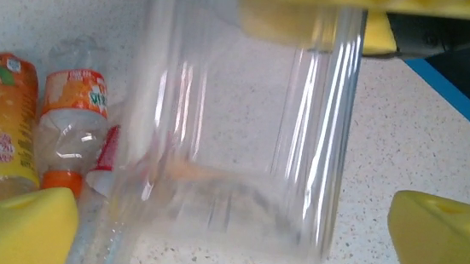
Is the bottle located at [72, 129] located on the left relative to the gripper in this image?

yep

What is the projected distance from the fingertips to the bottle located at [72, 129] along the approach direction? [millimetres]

166 millimeters

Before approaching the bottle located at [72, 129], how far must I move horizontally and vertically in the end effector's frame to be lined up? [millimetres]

137 millimeters to the left, 89 millimeters down

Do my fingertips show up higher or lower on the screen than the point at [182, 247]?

higher

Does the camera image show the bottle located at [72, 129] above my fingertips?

yep

